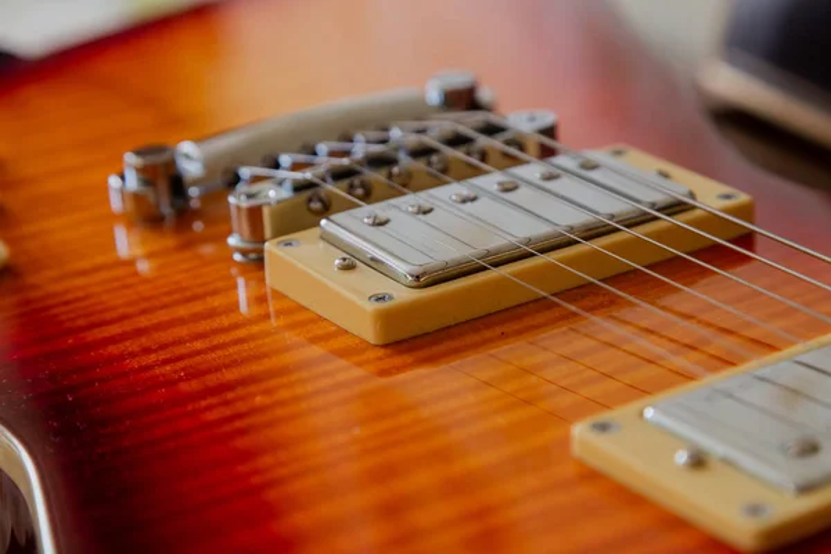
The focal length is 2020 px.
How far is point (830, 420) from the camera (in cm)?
29.4
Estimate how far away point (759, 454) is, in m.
0.287
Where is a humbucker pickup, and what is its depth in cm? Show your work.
Location: (499, 234)
Endpoints: (270, 284), (748, 197)
Size in the image = √((748 − 270)² + (284 − 197)²) = 486 px
Physical size ≈ 8.7 cm
Distance from the camera = focal length × physical size / size in the image = 2020 × 8.7 / 486 = 36.2 cm
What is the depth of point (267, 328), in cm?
35.4
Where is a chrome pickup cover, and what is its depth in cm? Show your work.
Location: (497, 216)
Endpoints: (328, 241), (686, 189)
Size in the image = √((686 − 328)² + (241 − 189)²) = 362 px
Physical size ≈ 6.5 cm
Distance from the camera = focal length × physical size / size in the image = 2020 × 6.5 / 362 = 36.3 cm
